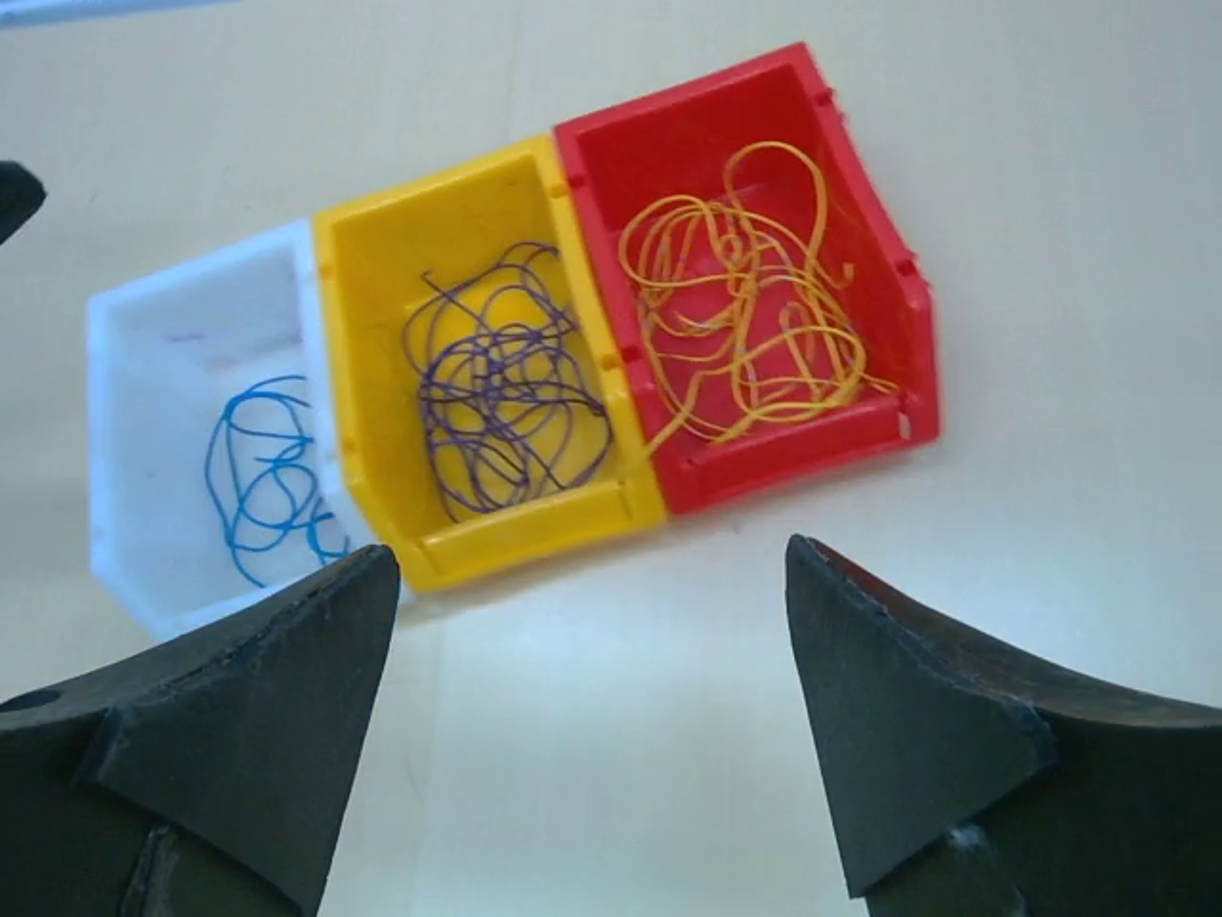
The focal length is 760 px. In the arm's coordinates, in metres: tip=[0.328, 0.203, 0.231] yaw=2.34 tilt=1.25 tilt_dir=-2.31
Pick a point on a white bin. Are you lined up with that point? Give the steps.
White bin: at (188, 335)
Where the gripper would land, going straight down: (699, 671)
Gap right in the image ≈ -0.250 m
Gap up in the image ≈ 0.170 m
Image right, in the arm's axes = (cos(yaw), sin(yaw)) = (cos(2.34), sin(2.34)) = (-0.696, 0.718)
Image up, in the arm's axes = (-sin(yaw), cos(yaw)) = (-0.718, -0.696)
Move = gap right × image right + gap up × image up = -0.250 × (-0.696, 0.718) + 0.170 × (-0.718, -0.696) = (0.052, -0.298) m
Goal = tip + move = (0.328, 0.203) + (0.052, -0.298) = (0.380, -0.095) m
Length of the move = √(0.052² + (-0.298)²) = 0.303 m
Lined up (within 0.02 m)? 0.303 ≥ 0.02, so no
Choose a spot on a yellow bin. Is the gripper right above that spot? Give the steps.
Yellow bin: at (447, 224)
Where the gripper would land, going straight down: (699, 671)
Gap right in the image ≈ -0.104 m
Gap up in the image ≈ 0.206 m
Image right, in the arm's axes = (cos(yaw), sin(yaw)) = (cos(2.34), sin(2.34)) = (-0.696, 0.718)
Image up, in the arm's axes = (-sin(yaw), cos(yaw)) = (-0.718, -0.696)
Move = gap right × image right + gap up × image up = -0.104 × (-0.696, 0.718) + 0.206 × (-0.718, -0.696) = (-0.076, -0.218) m
Goal = tip + move = (0.328, 0.203) + (-0.076, -0.218) = (0.252, -0.015) m
Length of the move = √((-0.076)² + (-0.218)²) = 0.231 m
Lined up (within 0.02 m)? 0.231 ≥ 0.02, so no
